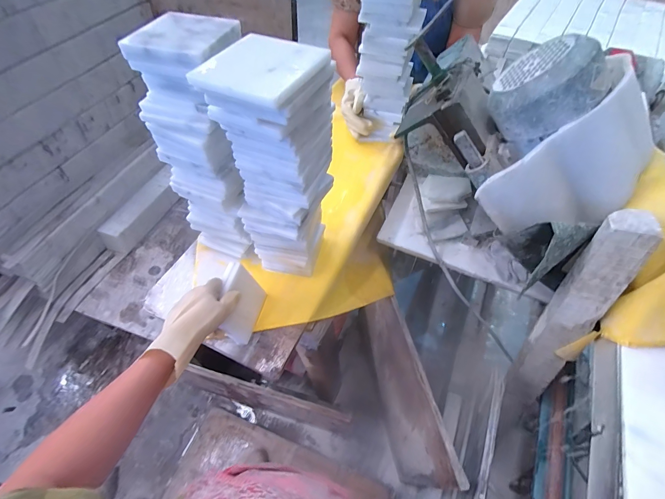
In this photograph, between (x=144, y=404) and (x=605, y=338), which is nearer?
(x=144, y=404)

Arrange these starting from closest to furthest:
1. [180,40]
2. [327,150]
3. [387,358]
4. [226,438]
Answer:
[180,40] → [327,150] → [387,358] → [226,438]

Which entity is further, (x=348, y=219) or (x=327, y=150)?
(x=348, y=219)

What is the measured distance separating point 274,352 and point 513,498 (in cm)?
107.8

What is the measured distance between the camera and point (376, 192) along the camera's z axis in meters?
0.755

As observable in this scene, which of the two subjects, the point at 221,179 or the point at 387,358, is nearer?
the point at 221,179

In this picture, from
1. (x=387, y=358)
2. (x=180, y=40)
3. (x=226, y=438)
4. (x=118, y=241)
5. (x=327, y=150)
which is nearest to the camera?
(x=180, y=40)

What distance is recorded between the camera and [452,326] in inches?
53.93

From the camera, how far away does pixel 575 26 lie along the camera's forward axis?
1705 millimetres

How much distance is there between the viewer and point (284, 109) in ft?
0.945

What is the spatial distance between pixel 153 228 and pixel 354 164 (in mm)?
1048

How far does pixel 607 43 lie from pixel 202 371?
2.325 m

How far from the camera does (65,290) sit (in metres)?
1.207

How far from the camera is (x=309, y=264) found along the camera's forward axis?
1.948 ft

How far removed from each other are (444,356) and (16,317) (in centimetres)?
158.7

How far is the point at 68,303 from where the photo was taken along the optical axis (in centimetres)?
117.4

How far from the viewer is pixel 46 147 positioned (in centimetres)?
115.4

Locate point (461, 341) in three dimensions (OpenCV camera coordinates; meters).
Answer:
(0.475, 0.338, 1.166)

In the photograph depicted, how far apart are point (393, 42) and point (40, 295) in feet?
4.634

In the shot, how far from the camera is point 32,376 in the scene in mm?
1251

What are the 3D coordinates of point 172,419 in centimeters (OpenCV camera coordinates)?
(-59.8, 63.5, 118.6)

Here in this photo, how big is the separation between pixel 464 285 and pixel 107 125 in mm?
1641

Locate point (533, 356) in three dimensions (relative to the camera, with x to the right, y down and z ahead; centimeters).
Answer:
(42.6, 22.6, 67.3)
